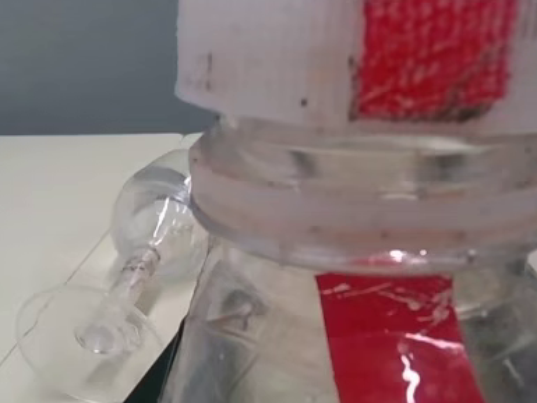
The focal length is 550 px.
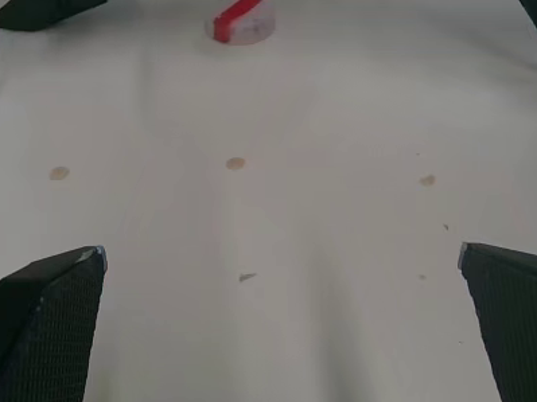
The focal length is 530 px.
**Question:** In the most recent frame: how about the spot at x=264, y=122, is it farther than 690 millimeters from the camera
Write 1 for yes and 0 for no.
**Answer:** 0

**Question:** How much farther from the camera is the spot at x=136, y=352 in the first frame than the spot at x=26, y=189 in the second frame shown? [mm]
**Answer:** 37 millimeters

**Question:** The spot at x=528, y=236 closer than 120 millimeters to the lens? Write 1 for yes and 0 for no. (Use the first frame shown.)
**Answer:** 1

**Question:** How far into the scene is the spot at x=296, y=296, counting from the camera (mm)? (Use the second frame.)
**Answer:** 207 millimeters

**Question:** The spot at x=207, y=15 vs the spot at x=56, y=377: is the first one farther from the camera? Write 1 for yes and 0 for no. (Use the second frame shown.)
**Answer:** 1

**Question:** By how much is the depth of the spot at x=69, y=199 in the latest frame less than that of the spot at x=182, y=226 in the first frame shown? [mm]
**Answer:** 99 millimeters

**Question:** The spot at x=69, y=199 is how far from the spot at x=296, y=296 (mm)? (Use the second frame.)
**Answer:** 116 millimeters

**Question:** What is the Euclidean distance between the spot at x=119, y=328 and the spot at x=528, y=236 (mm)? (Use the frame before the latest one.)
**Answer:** 258 millimeters

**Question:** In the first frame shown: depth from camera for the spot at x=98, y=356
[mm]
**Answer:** 287 millimeters

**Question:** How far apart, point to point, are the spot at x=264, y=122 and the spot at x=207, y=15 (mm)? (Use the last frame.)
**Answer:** 109 millimeters

